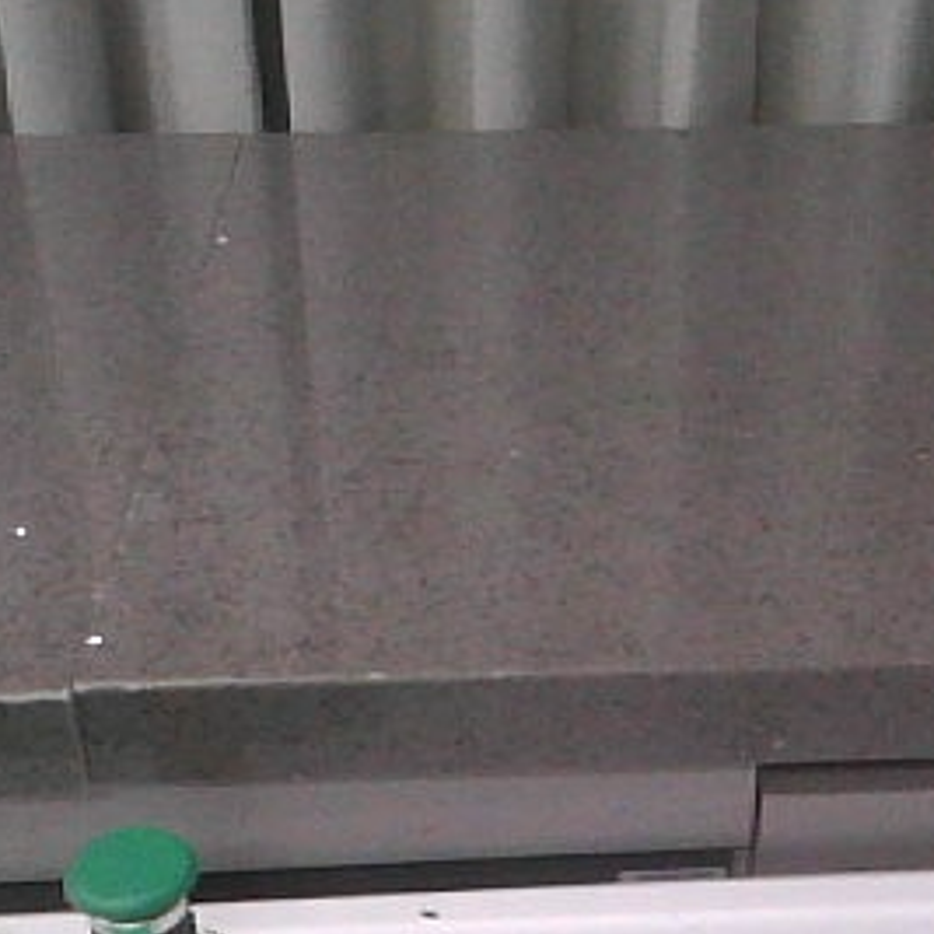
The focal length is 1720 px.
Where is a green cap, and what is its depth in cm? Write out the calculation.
Location: (131, 876)
Opposite edges: (68, 874), (197, 874)
Span in pixels = 197 - 68 = 129 px
Physical span ≈ 3.8 cm
Depth = focal length · physical span / span in pixels = 1720 · 3.8 / 129 = 50.7 cm
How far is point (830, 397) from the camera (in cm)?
74.5
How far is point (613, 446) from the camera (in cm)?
70.4
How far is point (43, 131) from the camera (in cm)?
109.0
